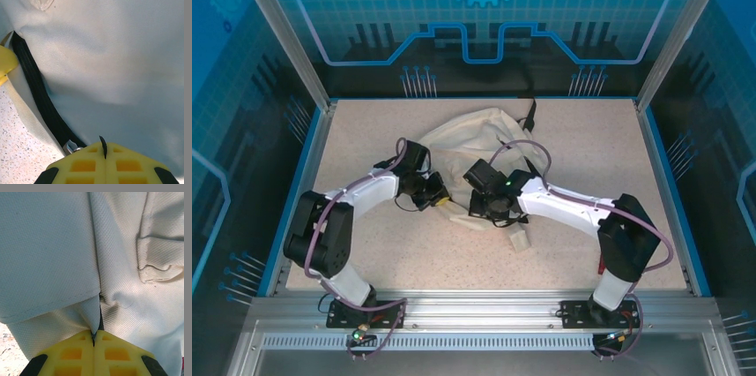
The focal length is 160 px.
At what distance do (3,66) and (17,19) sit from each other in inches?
2.94

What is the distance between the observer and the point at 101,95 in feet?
0.557

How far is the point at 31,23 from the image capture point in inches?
6.79

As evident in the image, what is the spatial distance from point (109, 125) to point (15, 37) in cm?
14.3

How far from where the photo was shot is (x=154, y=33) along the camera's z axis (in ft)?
0.451

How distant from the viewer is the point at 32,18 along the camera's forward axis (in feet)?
0.563

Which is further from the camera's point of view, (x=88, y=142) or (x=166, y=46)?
(x=88, y=142)

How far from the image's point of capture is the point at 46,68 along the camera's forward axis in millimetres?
175

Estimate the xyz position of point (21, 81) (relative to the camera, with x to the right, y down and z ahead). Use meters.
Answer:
(-0.075, -0.011, 0.169)

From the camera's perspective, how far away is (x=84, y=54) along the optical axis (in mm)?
164

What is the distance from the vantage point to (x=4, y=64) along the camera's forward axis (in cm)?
13.2

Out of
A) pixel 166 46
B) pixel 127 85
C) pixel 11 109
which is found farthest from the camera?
pixel 11 109

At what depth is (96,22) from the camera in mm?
153

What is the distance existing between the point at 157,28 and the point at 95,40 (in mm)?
60

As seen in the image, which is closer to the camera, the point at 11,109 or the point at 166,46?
the point at 166,46

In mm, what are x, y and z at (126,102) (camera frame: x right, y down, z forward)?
(37, 11, 163)

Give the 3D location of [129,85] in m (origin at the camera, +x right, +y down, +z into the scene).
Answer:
(0.039, -0.007, 0.158)

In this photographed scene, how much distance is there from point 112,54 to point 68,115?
8.7cm

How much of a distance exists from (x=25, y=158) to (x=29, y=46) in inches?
7.05

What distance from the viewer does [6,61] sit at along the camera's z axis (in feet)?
0.444

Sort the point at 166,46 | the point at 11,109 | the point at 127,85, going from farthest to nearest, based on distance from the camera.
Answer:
the point at 11,109 > the point at 127,85 > the point at 166,46

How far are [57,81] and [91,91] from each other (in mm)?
41
